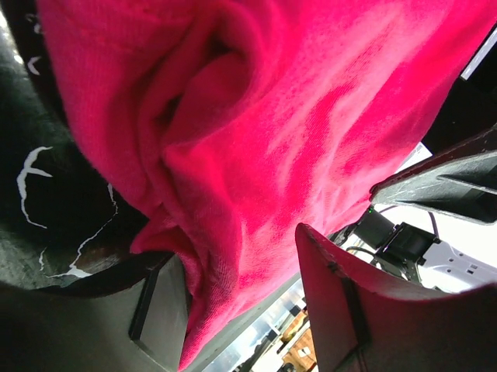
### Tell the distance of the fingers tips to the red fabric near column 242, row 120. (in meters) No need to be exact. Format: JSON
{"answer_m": 0.08}

